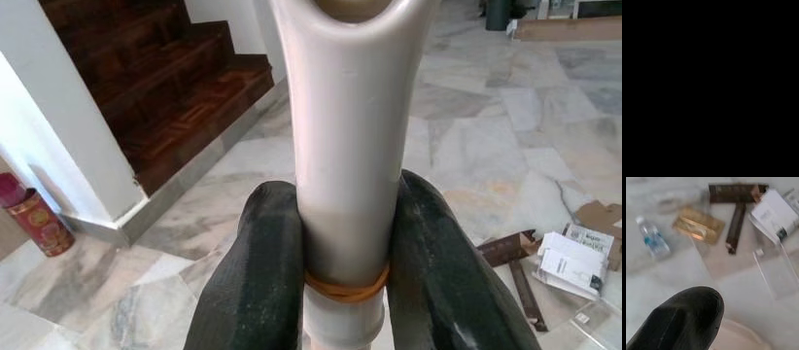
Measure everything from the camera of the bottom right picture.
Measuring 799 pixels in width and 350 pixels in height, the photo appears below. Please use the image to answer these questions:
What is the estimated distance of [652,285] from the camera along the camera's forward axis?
782 mm

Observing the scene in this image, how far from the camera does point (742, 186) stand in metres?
0.892

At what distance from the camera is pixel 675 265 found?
80.9 cm

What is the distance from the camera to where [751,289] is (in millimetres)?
793

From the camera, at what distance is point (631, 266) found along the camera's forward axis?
2.640ft

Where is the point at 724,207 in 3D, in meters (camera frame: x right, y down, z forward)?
(0.042, -0.181, 0.905)

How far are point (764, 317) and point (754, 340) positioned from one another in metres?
0.074

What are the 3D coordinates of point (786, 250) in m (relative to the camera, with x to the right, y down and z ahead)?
(0.239, -0.043, 0.853)

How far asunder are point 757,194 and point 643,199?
0.357 meters

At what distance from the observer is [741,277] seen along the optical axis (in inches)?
31.75

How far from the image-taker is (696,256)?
82.6 cm

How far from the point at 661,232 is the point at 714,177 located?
10.78 inches

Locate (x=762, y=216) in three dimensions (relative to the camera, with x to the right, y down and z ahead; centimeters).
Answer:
(15.5, -14.2, 83.0)

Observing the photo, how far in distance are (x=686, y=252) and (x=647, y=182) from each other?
27.6cm

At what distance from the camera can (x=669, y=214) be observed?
2.891 feet

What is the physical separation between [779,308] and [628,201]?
0.561m

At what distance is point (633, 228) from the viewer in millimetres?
856

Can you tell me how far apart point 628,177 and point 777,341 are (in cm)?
68.5

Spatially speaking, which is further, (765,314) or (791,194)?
(791,194)
